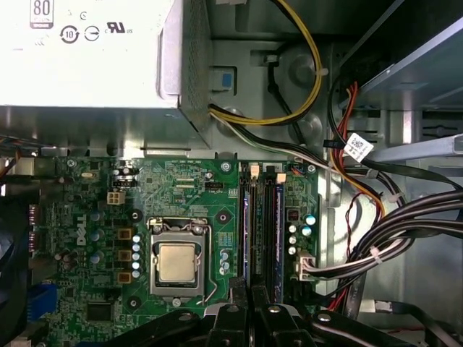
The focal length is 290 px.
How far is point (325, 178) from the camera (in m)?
0.248
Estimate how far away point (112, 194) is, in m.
0.236
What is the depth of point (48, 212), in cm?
24.4
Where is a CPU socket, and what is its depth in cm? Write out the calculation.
Pixel: (177, 265)
Endpoints: (179, 217), (179, 297)
Size in pixels = 297 - 217 = 80 px
True size ≈ 6.6 cm
Depth = focal length × true size / size in pixels = 290 × 6.6 / 80 = 23.9 cm
